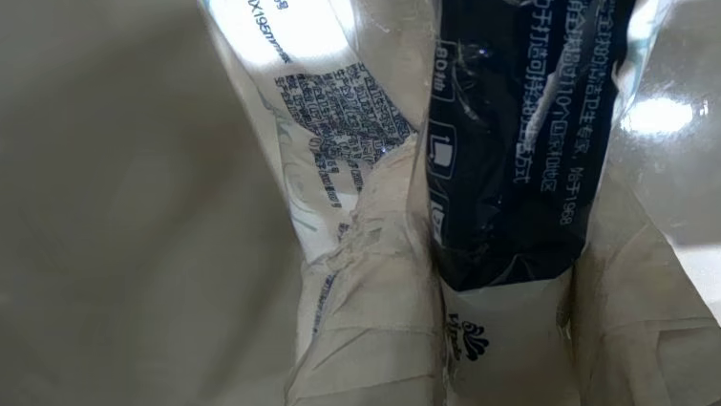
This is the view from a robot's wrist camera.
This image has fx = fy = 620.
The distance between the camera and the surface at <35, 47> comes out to 21.4 cm.
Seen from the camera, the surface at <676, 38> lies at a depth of 17.7 cm.
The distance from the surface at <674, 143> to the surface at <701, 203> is 2.6 cm.
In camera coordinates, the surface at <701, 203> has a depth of 19.9 cm.
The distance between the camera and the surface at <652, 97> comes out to 18.8 cm.
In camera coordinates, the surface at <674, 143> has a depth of 19.2 cm.
